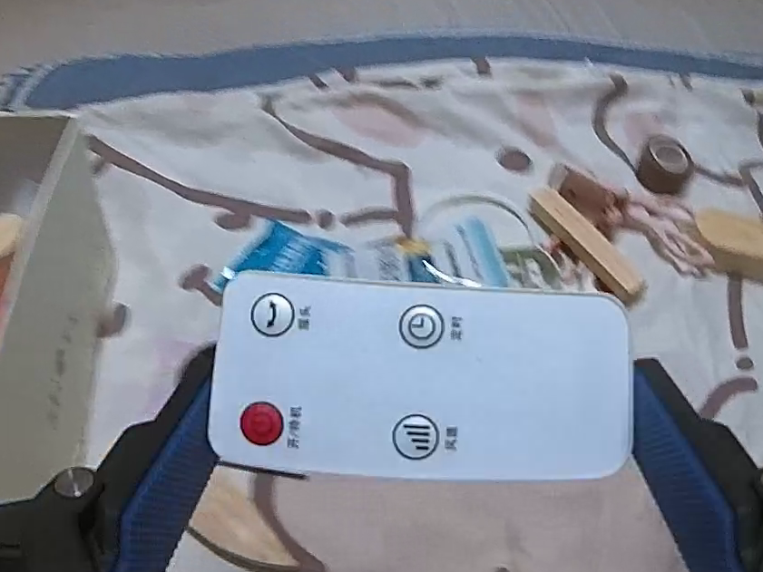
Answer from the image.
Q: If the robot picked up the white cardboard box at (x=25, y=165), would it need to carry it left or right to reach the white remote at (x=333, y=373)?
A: right
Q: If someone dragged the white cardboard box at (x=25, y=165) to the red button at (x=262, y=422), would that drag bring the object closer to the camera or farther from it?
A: closer
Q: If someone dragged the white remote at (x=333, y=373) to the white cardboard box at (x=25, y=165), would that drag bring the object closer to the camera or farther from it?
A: farther
